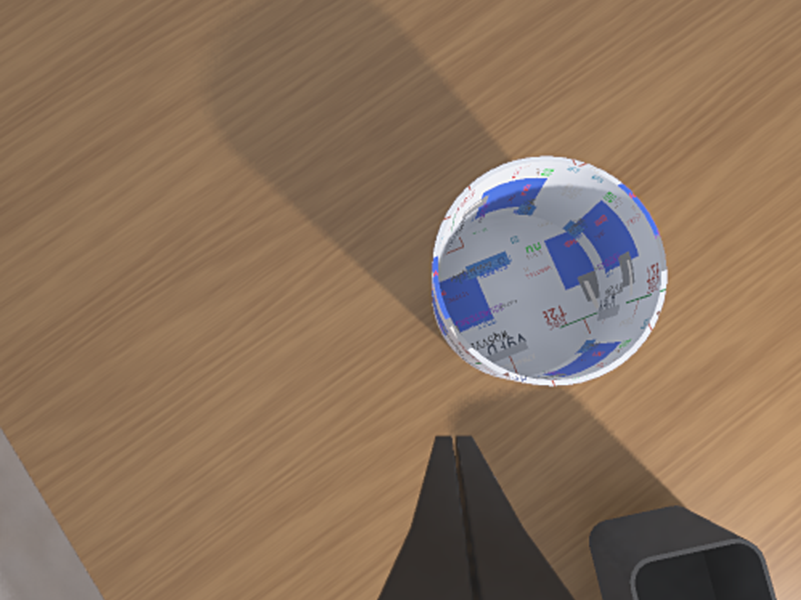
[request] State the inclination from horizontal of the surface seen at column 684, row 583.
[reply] 0 deg
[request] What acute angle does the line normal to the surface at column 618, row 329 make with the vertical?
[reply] 89 deg
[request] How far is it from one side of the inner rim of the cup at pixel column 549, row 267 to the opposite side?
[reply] 0.090 metres
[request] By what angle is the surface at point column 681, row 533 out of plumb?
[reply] 0 deg
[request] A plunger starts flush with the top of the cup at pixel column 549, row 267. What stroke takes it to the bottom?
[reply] 0.073 metres
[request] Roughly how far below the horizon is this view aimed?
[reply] 82 deg
